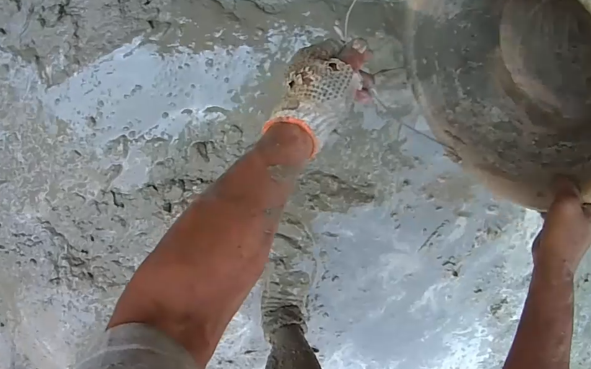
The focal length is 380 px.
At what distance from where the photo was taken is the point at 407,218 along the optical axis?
647mm

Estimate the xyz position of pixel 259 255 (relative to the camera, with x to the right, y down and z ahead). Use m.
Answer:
(-0.028, 0.056, 0.296)

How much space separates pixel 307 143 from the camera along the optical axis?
1.108 ft

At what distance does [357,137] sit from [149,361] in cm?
48.6

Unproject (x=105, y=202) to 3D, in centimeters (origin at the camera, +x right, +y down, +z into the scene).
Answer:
(-33.3, 2.7, 61.4)

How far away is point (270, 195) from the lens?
0.301 m

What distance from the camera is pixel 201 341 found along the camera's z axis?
245 mm

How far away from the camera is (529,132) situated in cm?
44.7

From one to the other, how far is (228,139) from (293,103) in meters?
0.275

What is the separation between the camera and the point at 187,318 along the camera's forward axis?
9.40 inches

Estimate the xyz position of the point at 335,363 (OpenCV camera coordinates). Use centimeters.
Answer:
(10.1, 39.6, 79.2)

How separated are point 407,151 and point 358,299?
11.88 inches

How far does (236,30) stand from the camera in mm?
543

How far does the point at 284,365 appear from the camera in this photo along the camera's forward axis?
531 mm

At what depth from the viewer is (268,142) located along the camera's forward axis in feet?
1.046
